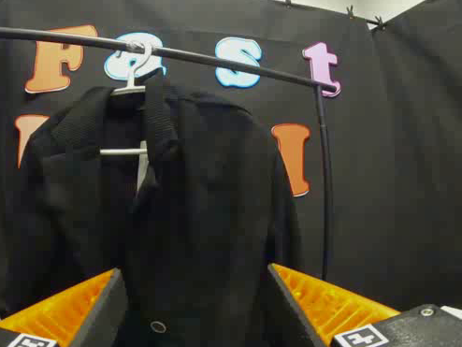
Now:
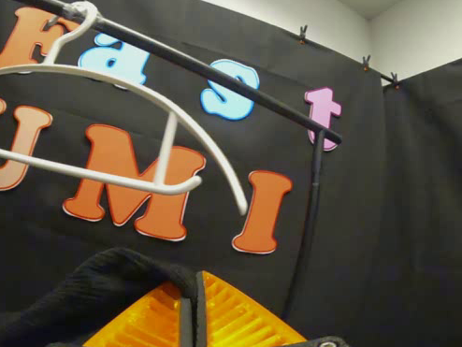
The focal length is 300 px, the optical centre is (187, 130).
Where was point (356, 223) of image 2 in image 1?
[374, 156]
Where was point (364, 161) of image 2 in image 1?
[368, 100]
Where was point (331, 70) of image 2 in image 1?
[321, 25]
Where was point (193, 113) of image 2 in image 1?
[213, 90]
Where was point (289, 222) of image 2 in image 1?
[314, 164]
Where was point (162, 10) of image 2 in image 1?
[160, 7]
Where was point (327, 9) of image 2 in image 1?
out of view
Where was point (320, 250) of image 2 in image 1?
[348, 184]
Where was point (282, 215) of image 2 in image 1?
[307, 160]
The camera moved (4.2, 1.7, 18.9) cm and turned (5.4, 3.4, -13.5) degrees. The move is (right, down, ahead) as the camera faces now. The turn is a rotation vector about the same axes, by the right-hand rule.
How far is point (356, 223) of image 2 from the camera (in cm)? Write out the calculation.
Same point in image 1: (374, 156)
Lens distortion: too large to triangulate
Depth by eye ~ 96.2 cm
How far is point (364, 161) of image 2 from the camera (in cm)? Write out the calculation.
Same point in image 1: (368, 100)
Lens distortion: too large to triangulate
Depth by eye ~ 107.6 cm
